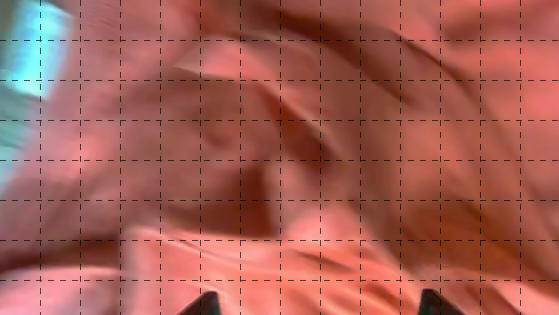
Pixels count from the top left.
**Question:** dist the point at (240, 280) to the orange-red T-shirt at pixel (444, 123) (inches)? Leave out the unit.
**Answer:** 4.2

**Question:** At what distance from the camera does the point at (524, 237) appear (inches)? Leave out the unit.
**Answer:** 5.8

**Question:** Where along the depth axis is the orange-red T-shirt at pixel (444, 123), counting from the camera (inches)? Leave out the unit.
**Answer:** 5.5

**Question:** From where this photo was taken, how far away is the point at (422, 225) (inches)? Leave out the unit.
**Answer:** 6.0

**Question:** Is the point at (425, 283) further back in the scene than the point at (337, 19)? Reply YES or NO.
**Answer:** YES.

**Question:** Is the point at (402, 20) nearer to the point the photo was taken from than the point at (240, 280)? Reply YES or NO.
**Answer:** YES.

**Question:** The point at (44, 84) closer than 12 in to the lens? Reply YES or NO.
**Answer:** YES.

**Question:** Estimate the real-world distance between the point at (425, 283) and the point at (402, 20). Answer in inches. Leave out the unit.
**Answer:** 4.1

